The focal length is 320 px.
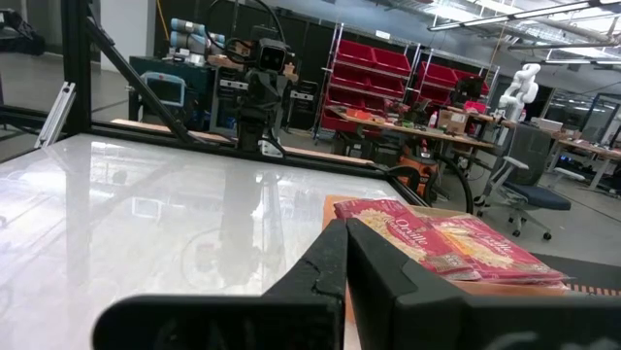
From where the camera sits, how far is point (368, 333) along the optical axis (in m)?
0.077

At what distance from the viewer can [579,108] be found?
4.822m

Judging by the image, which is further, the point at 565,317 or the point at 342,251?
the point at 342,251

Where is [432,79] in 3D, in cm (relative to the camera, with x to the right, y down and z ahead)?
(158.8, -128.1, 411.2)

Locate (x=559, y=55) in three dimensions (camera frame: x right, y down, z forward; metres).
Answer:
(3.821, -1.859, 4.782)

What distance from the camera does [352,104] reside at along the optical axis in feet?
12.621

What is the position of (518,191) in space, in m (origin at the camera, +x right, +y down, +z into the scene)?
(1.947, 0.136, 2.924)

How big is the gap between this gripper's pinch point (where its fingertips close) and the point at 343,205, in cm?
33.0

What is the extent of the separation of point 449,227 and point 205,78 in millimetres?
2487

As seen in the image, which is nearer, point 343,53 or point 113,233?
point 113,233

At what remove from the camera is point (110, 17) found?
13.682ft

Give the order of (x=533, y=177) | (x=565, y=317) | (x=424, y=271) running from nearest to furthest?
(x=565, y=317) < (x=424, y=271) < (x=533, y=177)

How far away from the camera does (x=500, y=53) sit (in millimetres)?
4832

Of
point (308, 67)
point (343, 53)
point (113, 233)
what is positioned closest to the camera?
point (113, 233)

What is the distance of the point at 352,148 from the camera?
3006mm

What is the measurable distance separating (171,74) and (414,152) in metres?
2.372

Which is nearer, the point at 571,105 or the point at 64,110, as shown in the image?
the point at 64,110

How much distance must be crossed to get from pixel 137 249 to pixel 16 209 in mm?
160

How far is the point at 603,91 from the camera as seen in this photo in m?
4.678

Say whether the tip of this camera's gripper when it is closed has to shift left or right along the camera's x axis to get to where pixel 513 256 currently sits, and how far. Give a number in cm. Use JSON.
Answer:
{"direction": "right", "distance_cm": 23.0}

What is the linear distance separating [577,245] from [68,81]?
3.961 metres

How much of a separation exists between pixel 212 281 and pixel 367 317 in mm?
298

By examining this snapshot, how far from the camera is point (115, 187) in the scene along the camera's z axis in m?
0.477

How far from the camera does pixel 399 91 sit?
3.812 meters

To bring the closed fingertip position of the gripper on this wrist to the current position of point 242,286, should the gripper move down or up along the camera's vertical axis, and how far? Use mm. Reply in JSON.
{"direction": "down", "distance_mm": 101}

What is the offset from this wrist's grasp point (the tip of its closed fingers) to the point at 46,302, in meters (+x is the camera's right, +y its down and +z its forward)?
(-0.239, 0.090, 0.157)

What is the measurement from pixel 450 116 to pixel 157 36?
4023 mm
